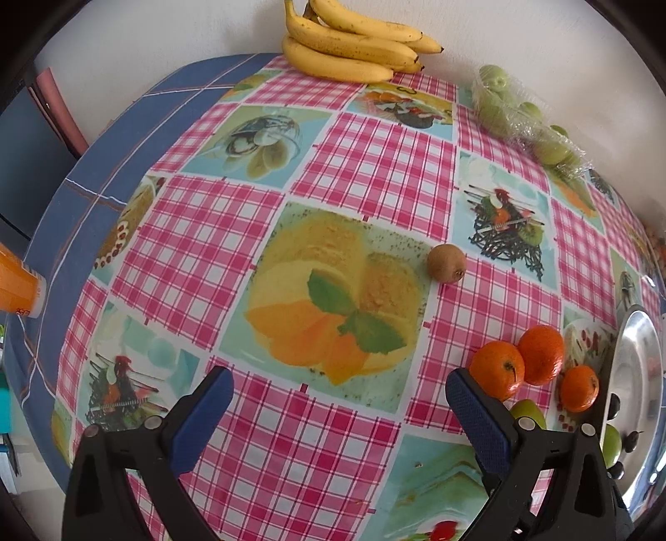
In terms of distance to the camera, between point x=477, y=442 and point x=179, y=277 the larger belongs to point x=179, y=277.
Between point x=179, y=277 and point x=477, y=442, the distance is 196 millimetres.
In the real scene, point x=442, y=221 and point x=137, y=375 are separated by 249 millimetres, point to point.
